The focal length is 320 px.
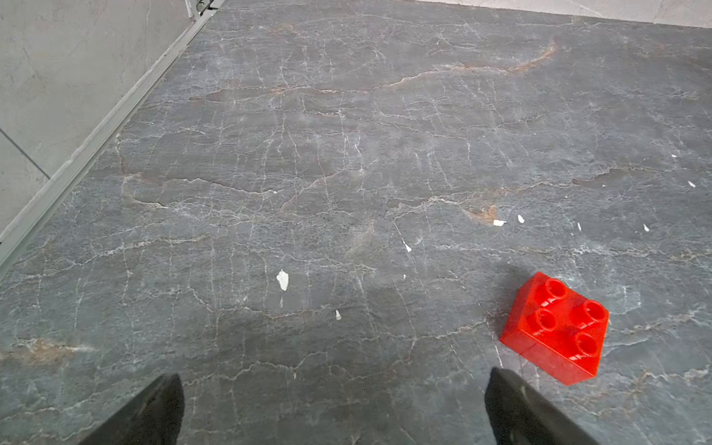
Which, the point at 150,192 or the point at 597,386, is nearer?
the point at 597,386

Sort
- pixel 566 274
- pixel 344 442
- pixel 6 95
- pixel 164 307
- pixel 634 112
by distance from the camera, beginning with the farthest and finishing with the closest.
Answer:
pixel 634 112, pixel 6 95, pixel 566 274, pixel 164 307, pixel 344 442

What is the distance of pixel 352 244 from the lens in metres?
0.181

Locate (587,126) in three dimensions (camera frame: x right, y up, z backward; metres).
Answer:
(0.172, 0.067, -0.247)

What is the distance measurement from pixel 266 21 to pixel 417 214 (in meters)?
0.256

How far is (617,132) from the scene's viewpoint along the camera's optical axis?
9.61 inches

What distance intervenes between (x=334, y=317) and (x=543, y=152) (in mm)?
181

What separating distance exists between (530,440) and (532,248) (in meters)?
0.124

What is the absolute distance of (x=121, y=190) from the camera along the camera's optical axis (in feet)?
0.629

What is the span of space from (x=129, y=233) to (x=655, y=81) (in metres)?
0.416

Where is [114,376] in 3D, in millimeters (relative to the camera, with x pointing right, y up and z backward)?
(-109, -65, -137)

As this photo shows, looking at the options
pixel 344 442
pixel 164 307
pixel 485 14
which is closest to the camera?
pixel 344 442

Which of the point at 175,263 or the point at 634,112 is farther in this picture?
the point at 634,112

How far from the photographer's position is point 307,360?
14.7 cm

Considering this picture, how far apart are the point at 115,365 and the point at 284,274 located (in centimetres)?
8.5

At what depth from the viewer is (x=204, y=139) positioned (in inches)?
8.63

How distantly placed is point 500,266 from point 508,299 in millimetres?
17

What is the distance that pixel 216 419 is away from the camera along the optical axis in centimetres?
13.2

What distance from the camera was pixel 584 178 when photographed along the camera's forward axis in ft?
0.713

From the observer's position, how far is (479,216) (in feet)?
0.643

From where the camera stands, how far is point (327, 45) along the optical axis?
292 mm

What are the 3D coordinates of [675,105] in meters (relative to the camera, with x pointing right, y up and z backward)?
(0.251, 0.086, -0.265)

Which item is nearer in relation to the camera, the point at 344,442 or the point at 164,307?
the point at 344,442
